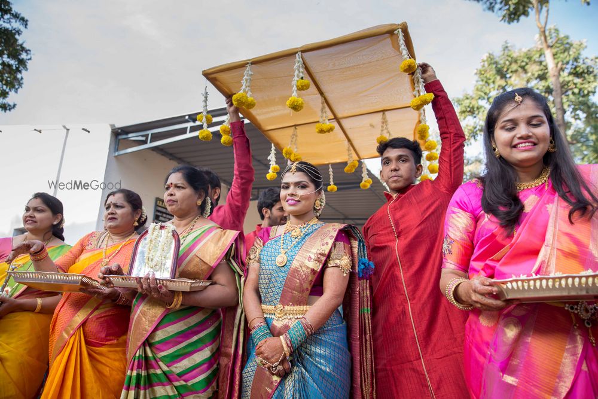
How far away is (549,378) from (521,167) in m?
0.91

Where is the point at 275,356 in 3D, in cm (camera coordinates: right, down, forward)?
(-12, 82, 208)

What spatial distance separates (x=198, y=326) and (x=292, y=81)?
1.95 meters

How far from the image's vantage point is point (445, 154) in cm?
277

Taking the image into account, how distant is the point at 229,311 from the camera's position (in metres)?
2.71

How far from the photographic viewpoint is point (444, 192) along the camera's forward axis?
109 inches

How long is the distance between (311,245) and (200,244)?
2.51 feet

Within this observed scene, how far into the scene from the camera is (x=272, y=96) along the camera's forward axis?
3.41m

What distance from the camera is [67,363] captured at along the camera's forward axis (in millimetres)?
2625

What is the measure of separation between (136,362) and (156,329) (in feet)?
0.69

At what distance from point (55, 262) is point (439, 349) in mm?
2885

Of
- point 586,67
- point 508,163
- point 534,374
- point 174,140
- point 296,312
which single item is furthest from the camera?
point 586,67

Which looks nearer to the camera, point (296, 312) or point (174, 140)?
point (296, 312)

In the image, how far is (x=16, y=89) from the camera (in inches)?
328

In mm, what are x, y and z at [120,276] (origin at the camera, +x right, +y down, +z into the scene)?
(-1056, 456, 2350)

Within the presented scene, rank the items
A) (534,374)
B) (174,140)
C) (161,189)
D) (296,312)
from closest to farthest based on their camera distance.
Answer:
(534,374) → (296,312) → (174,140) → (161,189)

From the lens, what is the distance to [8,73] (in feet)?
26.6

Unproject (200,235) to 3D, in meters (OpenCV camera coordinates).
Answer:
(-0.67, 0.25, 2.72)

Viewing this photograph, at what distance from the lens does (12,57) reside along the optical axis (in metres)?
8.05

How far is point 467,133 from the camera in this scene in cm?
1398

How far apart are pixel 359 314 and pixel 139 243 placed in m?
1.48

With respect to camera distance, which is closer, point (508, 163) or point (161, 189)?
point (508, 163)
